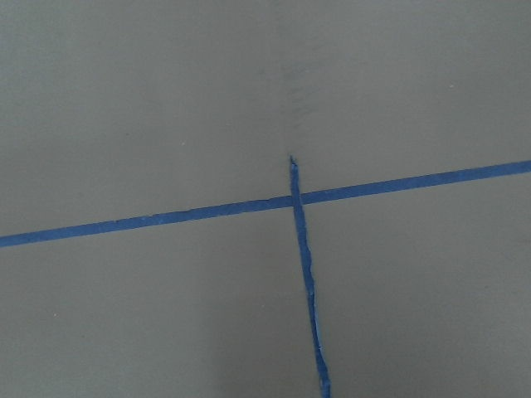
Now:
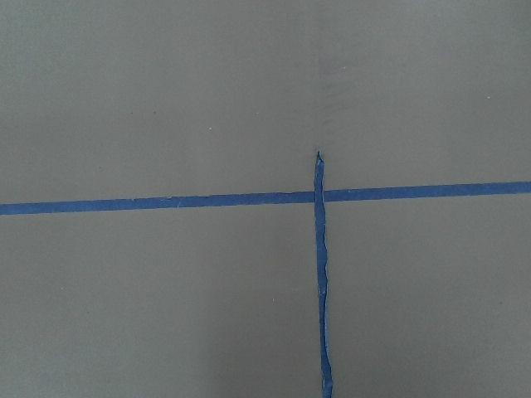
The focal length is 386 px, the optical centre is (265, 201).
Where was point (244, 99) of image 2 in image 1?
[213, 112]
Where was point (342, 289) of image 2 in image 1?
[328, 289]
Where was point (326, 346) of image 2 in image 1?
[319, 346]
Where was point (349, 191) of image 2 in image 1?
[326, 191]
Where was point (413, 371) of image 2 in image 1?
[407, 362]
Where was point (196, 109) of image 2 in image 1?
[167, 126]
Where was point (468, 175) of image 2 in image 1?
[440, 164]
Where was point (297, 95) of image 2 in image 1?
[265, 103]
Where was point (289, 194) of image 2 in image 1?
[268, 200]
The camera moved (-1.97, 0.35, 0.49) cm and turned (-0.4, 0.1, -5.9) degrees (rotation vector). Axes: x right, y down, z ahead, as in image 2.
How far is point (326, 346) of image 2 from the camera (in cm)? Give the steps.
Same point in image 1: (319, 346)
Lens distortion: small
Corrected for the turn = (319, 346) rotated by (0.4, -0.1, 5.9) degrees = (303, 348)
Shift in x = 303 - 326 = -23 px
Pixels from centre = 303 - 265 = 38 px
Depth = (focal length * move right - pixels from centre * move ahead) / shift = (386 * (-1.97) - 38 * 0.49) / (-23) = (-760.42 - 18.62) / (-23) = -779.04 / (-23) = 33.9 cm
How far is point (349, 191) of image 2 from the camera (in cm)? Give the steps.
Same point in image 1: (326, 191)
Lens distortion: small
Corrected for the turn = (326, 191) rotated by (0.4, -0.1, 5.9) degrees = (326, 195)
Shift in x = 326 - 349 = -23 px
Pixels from centre = 326 - 265 = 61 px
Depth = (focal length * move right - pixels from centre * move ahead) / shift = (386 * (-1.97) - 61 * 0.49) / (-23) = (-760.42 - 29.89) / (-23) = -790.31 / (-23) = 34.4 cm
